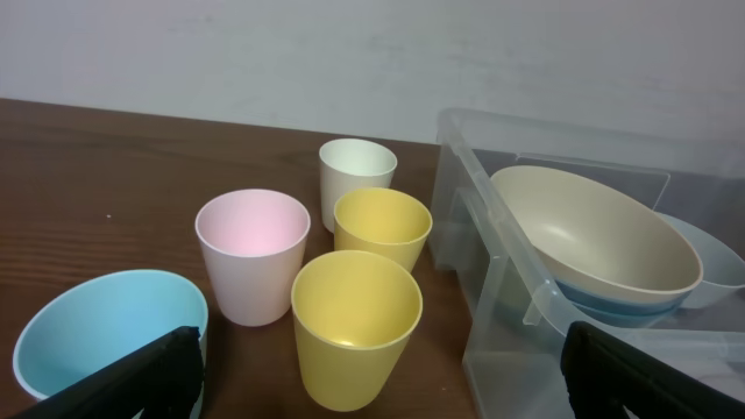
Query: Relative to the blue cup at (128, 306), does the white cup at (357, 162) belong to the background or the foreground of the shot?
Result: The background
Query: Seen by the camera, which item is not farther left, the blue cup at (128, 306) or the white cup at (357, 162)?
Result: The white cup
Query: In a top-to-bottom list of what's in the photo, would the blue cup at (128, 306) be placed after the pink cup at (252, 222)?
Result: Yes
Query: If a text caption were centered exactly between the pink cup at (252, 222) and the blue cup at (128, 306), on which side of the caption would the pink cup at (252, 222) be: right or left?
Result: Right
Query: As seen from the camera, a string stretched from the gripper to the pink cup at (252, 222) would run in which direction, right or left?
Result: Left
